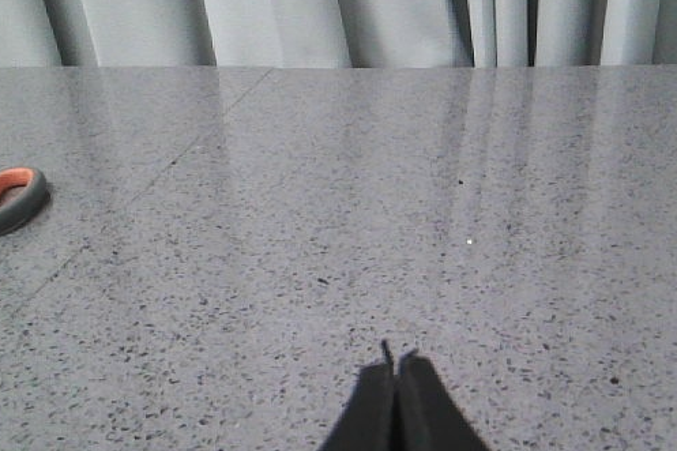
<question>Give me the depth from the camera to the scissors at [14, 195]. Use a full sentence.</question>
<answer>The scissors at [14, 195] appear at a camera distance of 381 millimeters.</answer>
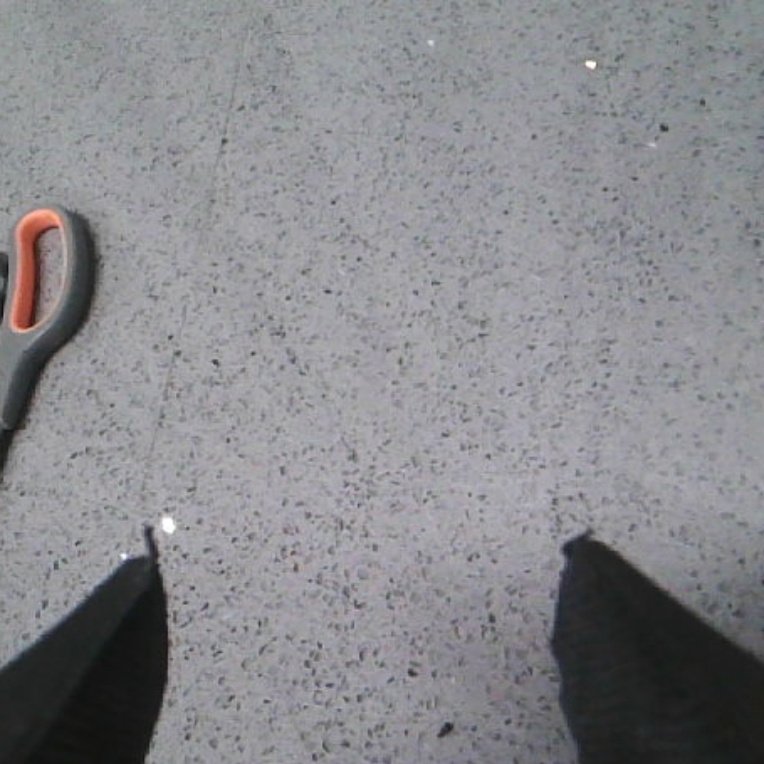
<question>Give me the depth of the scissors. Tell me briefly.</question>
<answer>The scissors appear at a camera distance of 326 millimeters.</answer>
